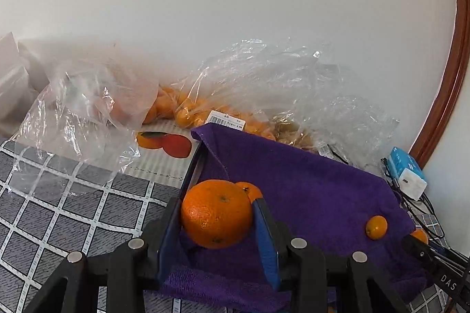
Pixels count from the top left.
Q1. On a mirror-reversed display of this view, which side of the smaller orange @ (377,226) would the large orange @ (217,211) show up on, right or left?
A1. Right.

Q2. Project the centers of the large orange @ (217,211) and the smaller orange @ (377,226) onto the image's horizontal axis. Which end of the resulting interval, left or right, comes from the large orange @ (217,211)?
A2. Left.

